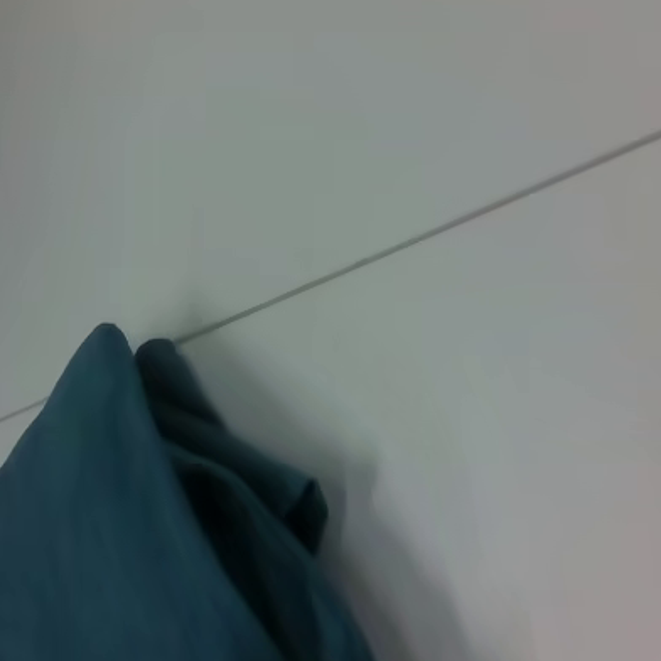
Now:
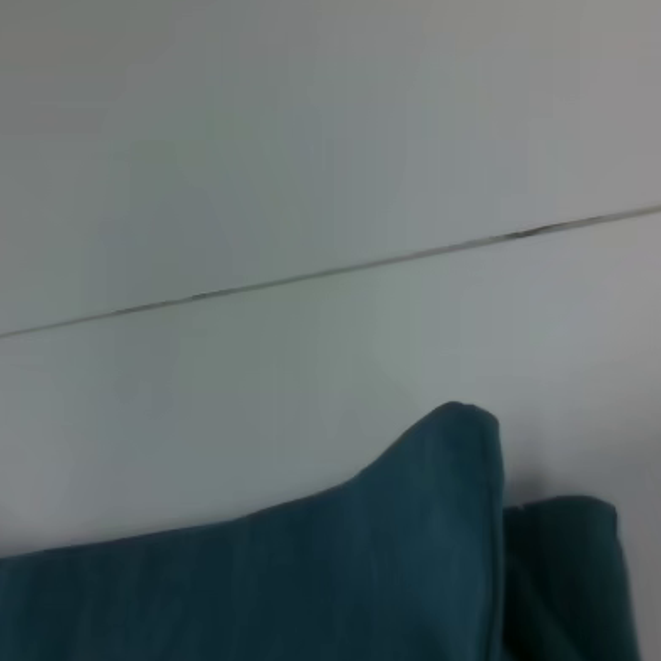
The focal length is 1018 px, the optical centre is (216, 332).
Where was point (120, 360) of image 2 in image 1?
out of view
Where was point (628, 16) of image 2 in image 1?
[183, 198]
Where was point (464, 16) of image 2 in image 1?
[100, 206]
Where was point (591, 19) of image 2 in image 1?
[165, 203]
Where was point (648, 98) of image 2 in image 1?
[192, 259]
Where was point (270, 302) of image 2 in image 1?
[3, 435]
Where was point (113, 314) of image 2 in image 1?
out of view
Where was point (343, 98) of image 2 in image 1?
[37, 277]
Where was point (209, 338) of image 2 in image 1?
out of view
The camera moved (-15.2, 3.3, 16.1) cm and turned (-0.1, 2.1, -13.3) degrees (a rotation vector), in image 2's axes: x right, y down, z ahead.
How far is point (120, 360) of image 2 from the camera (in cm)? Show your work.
Match in image 1: out of view, so can't triangulate
Estimated depth ~ 36.3 cm
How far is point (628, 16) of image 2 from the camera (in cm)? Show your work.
Match in image 1: (183, 198)
Lens distortion: small
With the camera's turn undone = (183, 198) rotated by (0.1, -2.1, 13.3) degrees = (178, 188)
Disparity in x = 178 - 628 = -450 px
Pixels from centre = 178 - 216 = -38 px
Depth = (focal length * move right - pixels from centre * move ahead) / disparity = (1018 * (-15.2) - (-38) * 16.1) / (-450) = (-15473.6 - (-611.8)) / (-450) = -14861.8 / (-450) = 33.0 cm
